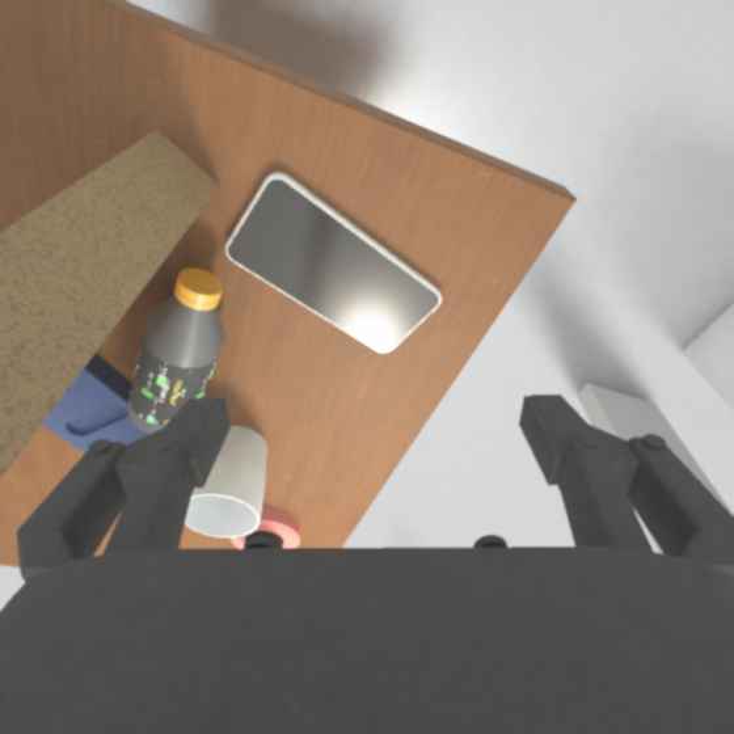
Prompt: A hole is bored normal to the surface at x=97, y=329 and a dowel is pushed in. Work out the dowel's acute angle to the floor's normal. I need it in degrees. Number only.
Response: 90

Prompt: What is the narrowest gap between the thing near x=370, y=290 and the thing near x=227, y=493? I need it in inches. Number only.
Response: 6.4

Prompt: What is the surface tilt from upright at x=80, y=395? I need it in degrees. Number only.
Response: 90

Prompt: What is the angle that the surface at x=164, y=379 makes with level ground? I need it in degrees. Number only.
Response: 4

